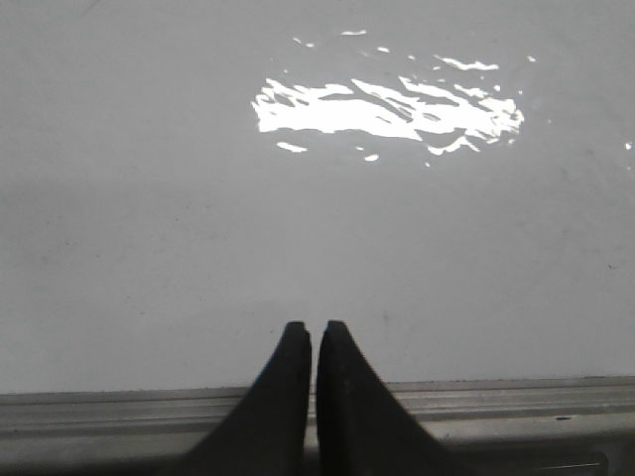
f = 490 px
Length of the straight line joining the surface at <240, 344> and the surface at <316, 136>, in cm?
7.5 cm

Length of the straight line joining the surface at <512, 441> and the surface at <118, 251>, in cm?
14.0 cm

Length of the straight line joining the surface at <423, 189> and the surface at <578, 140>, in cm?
6.6 cm

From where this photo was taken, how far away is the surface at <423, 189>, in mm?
176 mm

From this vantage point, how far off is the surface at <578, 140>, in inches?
7.4 in

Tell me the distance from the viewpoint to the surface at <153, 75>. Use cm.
16.8 cm

